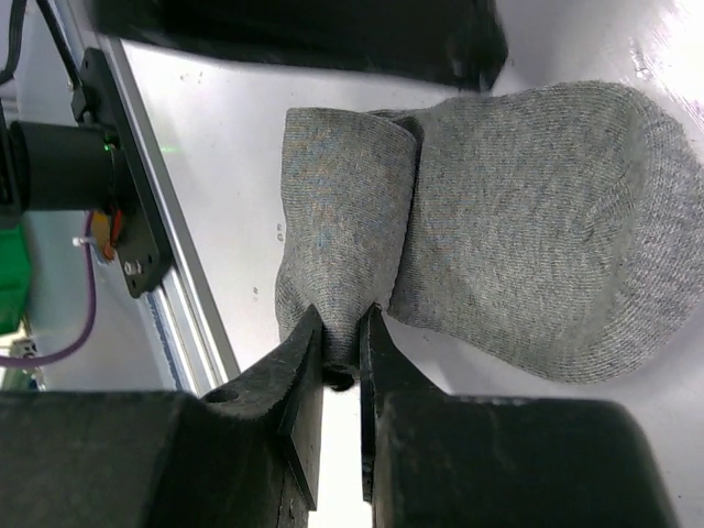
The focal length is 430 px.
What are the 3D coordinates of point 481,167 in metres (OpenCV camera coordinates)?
(0.037, -0.029, 0.132)

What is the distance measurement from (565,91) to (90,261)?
434 mm

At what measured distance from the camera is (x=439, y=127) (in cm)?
14.3

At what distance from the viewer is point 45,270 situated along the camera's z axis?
1.830ft

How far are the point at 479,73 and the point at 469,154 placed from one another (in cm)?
3.4

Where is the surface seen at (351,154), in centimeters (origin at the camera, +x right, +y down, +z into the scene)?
(-0.3, -3.4, 13.6)

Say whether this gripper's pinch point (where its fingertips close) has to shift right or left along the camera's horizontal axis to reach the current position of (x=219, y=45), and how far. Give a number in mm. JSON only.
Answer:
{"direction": "left", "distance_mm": 20}

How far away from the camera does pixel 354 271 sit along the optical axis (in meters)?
0.13

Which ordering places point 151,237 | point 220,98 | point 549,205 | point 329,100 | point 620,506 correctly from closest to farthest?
point 620,506 → point 549,205 → point 329,100 → point 220,98 → point 151,237

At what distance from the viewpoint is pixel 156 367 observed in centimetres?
34.0

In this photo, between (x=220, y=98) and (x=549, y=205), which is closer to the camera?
(x=549, y=205)

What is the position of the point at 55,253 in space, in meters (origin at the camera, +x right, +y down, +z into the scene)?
(-0.370, -0.010, 0.518)

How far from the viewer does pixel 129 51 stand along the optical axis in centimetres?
31.9

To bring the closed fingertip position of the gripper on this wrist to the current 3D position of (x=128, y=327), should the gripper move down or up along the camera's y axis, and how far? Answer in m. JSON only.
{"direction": "down", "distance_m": 0.038}

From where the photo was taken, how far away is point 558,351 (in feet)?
0.39

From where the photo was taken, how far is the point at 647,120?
0.10 m

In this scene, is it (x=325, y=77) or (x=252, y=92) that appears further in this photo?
(x=252, y=92)

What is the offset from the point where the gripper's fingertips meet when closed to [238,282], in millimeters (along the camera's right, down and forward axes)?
(-66, -7, 103)

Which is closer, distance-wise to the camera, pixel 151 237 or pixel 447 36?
pixel 447 36

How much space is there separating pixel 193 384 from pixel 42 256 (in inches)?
16.14

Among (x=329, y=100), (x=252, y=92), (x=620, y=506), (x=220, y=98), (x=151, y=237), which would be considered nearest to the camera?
(x=620, y=506)

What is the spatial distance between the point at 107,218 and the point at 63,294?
229 mm

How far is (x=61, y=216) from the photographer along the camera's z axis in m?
0.48

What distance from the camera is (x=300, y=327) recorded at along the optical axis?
119 millimetres

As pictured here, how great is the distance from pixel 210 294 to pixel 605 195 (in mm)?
235

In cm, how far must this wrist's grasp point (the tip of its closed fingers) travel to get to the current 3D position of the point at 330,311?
2.5

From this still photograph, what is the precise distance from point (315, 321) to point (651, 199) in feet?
0.29
